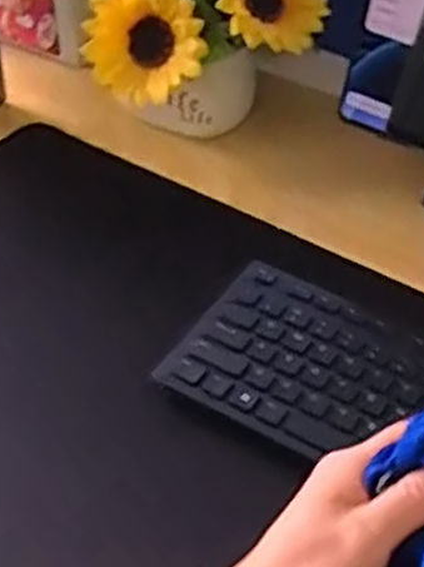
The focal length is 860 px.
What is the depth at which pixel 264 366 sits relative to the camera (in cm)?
53.7

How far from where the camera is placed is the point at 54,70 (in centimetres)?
83.3

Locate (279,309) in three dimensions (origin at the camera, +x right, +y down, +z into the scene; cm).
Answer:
(4.4, 1.8, 57.2)

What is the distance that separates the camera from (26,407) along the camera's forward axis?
0.696m

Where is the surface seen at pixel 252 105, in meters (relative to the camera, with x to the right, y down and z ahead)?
(0.035, -0.156, 0.790)

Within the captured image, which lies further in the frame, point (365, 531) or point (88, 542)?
point (88, 542)

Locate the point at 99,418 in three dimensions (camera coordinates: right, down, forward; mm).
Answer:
(-95, 114, 724)

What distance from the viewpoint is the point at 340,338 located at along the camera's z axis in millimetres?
554

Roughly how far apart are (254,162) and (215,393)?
0.288 meters

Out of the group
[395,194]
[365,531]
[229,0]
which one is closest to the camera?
[365,531]

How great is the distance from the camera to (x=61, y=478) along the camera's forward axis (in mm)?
721

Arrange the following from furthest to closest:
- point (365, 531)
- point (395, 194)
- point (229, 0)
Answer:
1. point (395, 194)
2. point (229, 0)
3. point (365, 531)

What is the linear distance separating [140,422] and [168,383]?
8.50 inches

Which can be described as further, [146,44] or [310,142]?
[310,142]

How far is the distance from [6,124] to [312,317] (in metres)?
0.374

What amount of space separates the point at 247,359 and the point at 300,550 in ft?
0.657

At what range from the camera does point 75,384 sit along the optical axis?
0.708m

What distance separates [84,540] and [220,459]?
0.453 feet

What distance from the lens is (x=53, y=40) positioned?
832mm

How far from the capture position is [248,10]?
0.665 metres

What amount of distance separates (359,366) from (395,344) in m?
0.032

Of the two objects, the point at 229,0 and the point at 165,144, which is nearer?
the point at 229,0

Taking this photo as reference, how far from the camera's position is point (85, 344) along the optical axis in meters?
0.702
